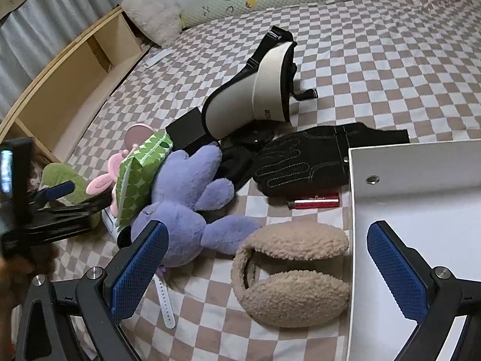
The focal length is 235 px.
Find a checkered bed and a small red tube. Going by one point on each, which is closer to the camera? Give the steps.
Checkered bed: pixel (399, 45), depth: about 53.5 cm
Small red tube: pixel (315, 202), depth: about 34.3 cm
Depths: 34.3 < 53.5
Closer to the camera: small red tube
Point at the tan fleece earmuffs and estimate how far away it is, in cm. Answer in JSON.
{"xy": [289, 274], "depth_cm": 20.5}
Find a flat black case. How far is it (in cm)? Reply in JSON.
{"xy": [187, 129], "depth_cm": 48.6}
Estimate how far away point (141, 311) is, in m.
0.284
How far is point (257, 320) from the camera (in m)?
0.254
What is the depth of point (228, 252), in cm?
31.5
